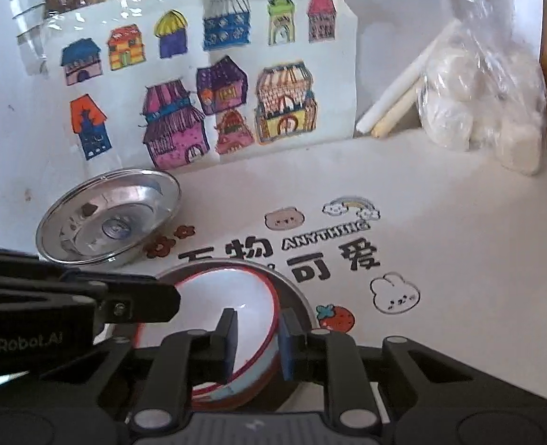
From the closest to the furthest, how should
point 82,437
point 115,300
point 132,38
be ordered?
point 82,437 → point 115,300 → point 132,38

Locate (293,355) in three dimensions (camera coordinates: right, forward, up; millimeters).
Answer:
(6, 96, -38)

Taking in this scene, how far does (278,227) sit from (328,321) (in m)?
0.12

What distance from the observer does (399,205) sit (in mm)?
355

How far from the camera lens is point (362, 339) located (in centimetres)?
23.5

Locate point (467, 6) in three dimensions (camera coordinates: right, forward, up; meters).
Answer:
(0.278, 0.368, 0.306)

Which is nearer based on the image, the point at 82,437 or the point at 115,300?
the point at 82,437

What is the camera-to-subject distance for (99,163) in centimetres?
39.7

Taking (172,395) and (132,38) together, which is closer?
(172,395)

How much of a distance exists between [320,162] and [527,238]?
0.26m

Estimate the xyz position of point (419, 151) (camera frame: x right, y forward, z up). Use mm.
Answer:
(200, 441, 97)

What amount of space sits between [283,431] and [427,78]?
0.48 meters

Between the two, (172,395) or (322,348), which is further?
(322,348)

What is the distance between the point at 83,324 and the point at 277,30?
0.39 m

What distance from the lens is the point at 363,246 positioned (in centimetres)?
31.1

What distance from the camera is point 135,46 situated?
0.33m

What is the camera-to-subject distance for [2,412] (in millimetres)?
43

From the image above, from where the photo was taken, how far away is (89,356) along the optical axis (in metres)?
0.07

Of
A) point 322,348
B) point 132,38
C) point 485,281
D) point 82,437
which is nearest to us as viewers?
point 82,437

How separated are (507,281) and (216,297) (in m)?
0.25

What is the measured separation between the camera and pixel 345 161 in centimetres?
42.9

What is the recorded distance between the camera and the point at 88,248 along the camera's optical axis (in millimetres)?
319

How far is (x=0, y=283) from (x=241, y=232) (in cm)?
26.6
